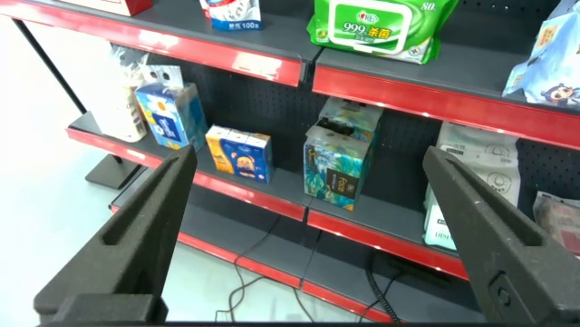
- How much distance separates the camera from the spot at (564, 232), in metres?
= 0.653
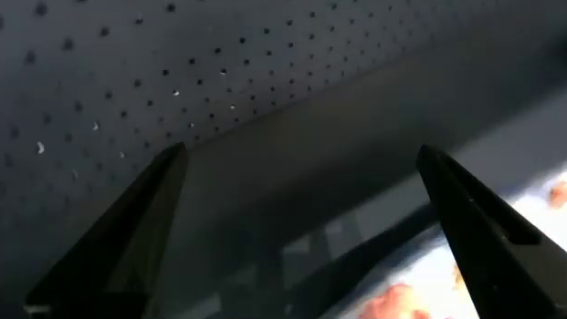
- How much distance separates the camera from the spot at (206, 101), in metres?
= 0.320
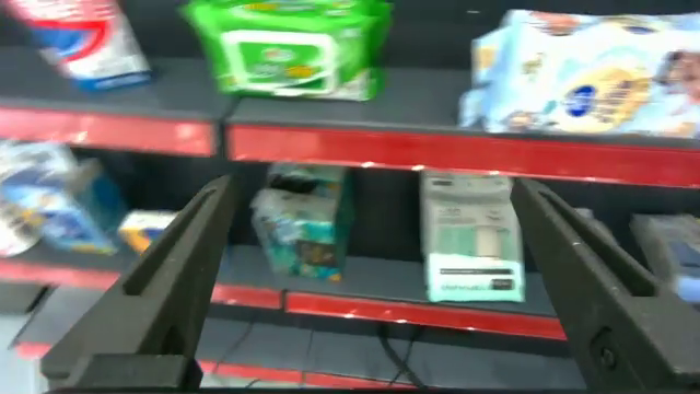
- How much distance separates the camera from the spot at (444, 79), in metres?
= 0.452
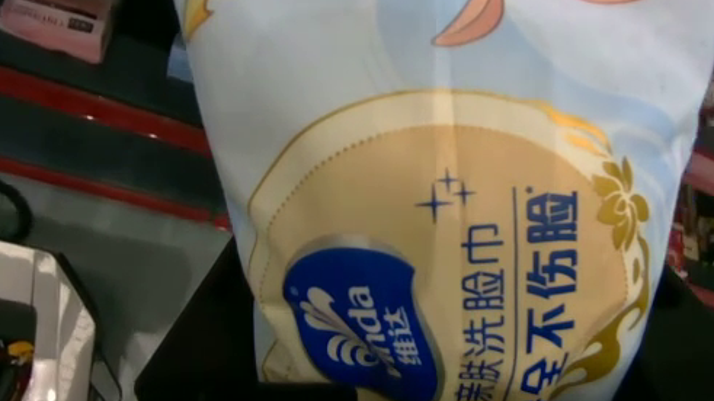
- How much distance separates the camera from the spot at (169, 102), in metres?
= 0.678
